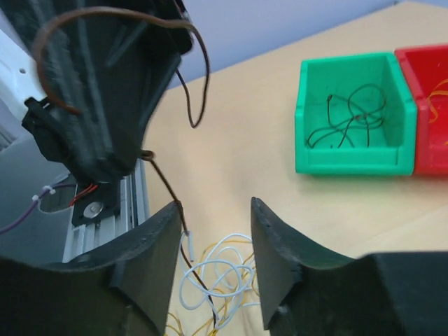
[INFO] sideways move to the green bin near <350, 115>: right 189mm
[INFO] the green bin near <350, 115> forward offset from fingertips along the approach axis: 236mm
